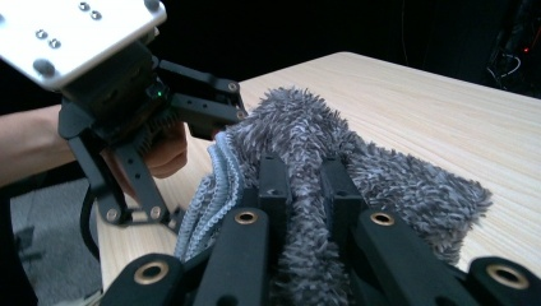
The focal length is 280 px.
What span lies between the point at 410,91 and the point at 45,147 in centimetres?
50.8

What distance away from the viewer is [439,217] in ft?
0.289

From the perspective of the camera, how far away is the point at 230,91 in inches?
7.24

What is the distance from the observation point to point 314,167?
9.1 cm

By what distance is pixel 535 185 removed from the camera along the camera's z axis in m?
0.275

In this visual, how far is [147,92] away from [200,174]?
0.195m

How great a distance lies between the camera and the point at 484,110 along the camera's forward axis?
402 mm

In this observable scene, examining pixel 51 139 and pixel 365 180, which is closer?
pixel 365 180

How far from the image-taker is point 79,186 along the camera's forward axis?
58.77 inches

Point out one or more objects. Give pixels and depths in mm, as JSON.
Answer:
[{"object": "grey fluffy cloth", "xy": [408, 191], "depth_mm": 93}]

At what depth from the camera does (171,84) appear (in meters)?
0.183

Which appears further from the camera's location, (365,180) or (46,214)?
(46,214)

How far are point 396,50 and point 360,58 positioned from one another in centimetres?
93.1

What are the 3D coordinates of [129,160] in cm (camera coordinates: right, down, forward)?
(-8.1, 0.4, 15.9)

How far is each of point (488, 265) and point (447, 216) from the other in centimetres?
3.8

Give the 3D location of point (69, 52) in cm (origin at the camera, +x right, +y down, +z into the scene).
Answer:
(-8.0, -4.0, 10.9)

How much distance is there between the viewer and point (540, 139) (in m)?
0.332

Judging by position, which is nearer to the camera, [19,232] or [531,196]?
[531,196]
